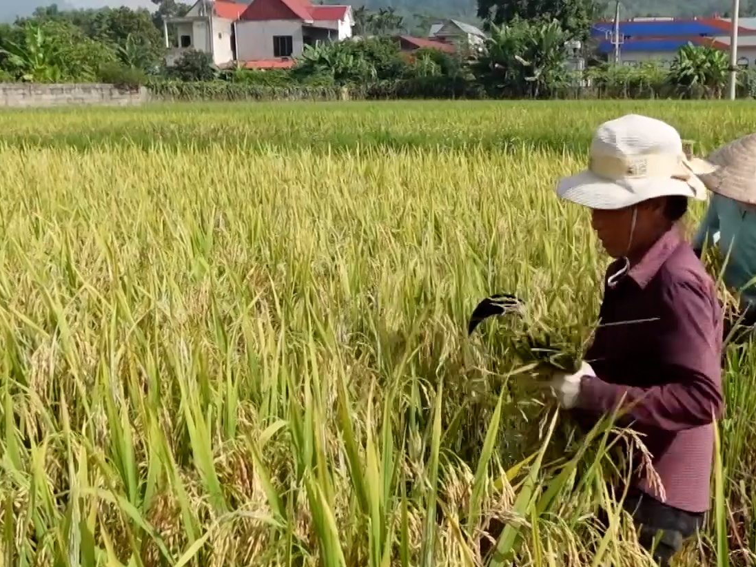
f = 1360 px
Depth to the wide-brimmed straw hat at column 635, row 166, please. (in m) The wide-brimmed straw hat at column 635, row 166 has a depth from the camera of 3.14 metres.
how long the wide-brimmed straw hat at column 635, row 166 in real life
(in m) The physical length of the wide-brimmed straw hat at column 635, row 166 comes to roughly 0.35 metres.
